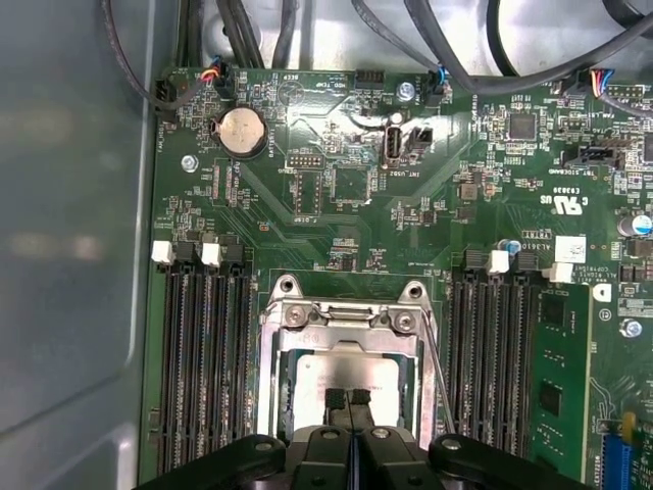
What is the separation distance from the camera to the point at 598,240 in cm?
17.3

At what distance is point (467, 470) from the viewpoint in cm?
9.8

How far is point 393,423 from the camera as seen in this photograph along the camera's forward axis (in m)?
0.17

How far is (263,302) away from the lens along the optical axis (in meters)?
0.18

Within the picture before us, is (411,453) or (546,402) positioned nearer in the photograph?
(411,453)

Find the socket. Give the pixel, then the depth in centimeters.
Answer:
(267, 378), 17.5 centimeters

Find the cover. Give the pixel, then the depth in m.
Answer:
(347, 327), 0.170 m

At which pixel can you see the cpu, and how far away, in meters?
(347, 369), 0.168 meters

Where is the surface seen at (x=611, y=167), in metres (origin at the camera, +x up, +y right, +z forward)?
(0.035, 0.125, 0.174)

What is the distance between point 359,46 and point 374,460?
0.578 feet

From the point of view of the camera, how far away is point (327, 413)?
156 millimetres

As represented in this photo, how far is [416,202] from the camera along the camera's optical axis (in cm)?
17.7

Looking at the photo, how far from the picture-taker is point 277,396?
172 mm

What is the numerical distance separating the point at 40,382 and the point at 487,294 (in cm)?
16.4

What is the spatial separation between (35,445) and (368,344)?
117 mm

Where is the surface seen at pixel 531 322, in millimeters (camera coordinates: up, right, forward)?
(-30, 86, 168)

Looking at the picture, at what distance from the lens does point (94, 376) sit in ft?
0.48

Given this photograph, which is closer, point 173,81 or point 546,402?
point 546,402

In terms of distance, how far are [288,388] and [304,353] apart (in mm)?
18
